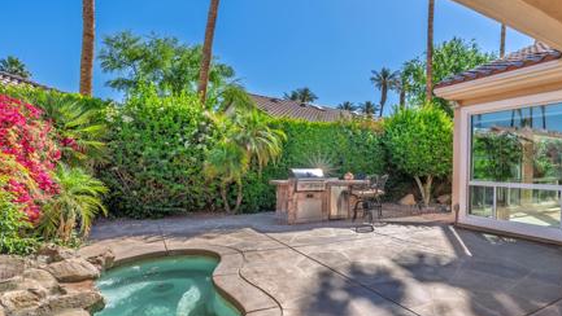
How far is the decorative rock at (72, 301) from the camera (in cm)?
285.0
